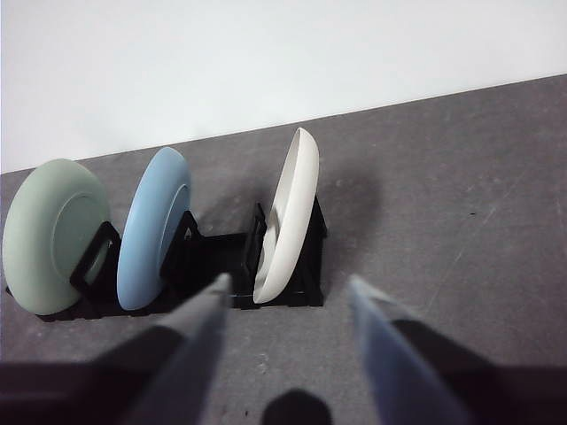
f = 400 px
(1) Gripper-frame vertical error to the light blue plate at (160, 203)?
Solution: Down: 7.0 cm.
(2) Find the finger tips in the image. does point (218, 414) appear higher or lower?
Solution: Lower.
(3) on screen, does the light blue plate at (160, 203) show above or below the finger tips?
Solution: Above.
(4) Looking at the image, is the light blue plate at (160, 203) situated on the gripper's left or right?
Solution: Left.
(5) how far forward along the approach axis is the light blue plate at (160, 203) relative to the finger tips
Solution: Approx. 27.6 cm.
